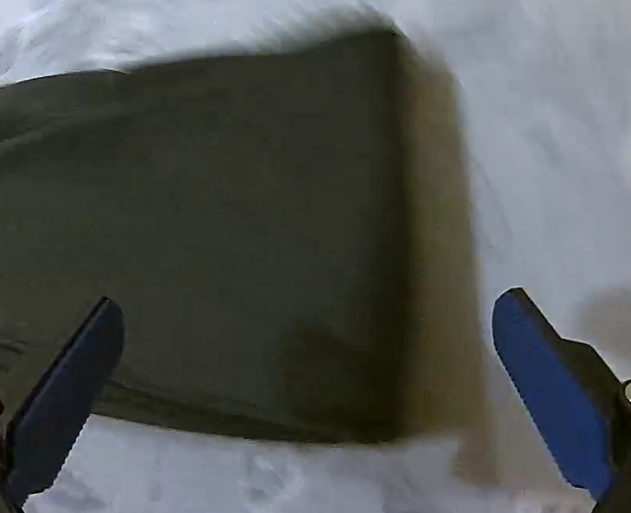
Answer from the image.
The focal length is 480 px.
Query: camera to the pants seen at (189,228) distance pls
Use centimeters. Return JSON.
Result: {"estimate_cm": 20.3}
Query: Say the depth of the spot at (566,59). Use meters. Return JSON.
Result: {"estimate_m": 0.174}
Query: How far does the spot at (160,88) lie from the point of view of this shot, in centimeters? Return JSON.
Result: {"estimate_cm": 23.4}
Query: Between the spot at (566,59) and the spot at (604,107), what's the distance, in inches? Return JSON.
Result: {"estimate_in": 1.1}
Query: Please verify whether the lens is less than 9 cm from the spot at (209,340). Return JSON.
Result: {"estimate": false}
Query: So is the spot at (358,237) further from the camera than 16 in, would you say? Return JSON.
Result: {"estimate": false}
